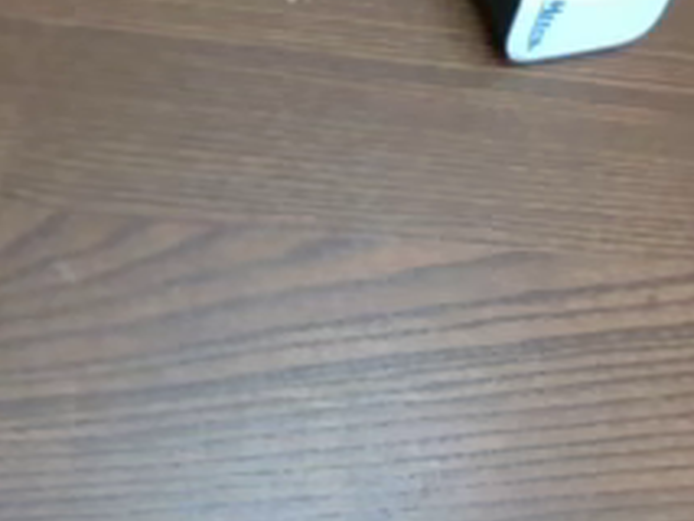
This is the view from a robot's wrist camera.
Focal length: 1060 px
the camera and the spot at pixel (180,226) less than 100 centimeters apart?
(A) No (B) Yes
Answer:
(B) Yes
How far is the spot at pixel (135,415) from me, looking through this camera?
(A) 26.1 centimeters (B) 39.7 centimeters (C) 60.3 centimeters
Answer:
(B) 39.7 centimeters
How far from the camera would you say the spot at pixel (324,389) is?
(A) 41.8 centimeters (B) 19.1 centimeters
Answer:
(A) 41.8 centimeters
Is the distance from the camera to the spot at pixel (392,177) smaller than the distance from the camera to the spot at pixel (216,480)?
(A) Yes (B) No
Answer:
(B) No
The spot at pixel (17,27) is how far from the camera?
(A) 22.1 centimeters (B) 45.0 centimeters (C) 10.8 centimeters
Answer:
(B) 45.0 centimeters
If I'm looking through this camera, how far away is the spot at pixel (229,317)?
(A) 42.1 centimeters (B) 20.4 centimeters
Answer:
(A) 42.1 centimeters
Let me check the distance from the spot at pixel (180,226) to the spot at pixel (135,415).
(A) 14.0 centimeters (B) 7.9 centimeters
Answer:
(B) 7.9 centimeters
